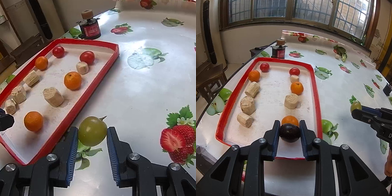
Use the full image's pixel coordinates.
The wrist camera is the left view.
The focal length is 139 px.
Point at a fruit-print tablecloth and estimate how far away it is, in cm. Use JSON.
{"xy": [155, 75], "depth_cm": 24.5}
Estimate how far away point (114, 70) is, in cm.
28.4
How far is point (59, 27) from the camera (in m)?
1.868
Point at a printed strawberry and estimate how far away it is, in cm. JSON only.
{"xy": [180, 140], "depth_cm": 15.7}
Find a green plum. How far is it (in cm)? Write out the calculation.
Location: (92, 131)
Opposite edges: (91, 147), (93, 116)
Size in the image = sqrt((93 - 91)**2 + (147 - 116)**2) = 31 px
True size ~ 2.8 cm
Depth = focal length * true size / size in the image = 139 * 2.8 / 31 = 12.6 cm
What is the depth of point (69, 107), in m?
0.246
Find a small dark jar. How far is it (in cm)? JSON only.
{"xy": [90, 27], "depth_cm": 37.2}
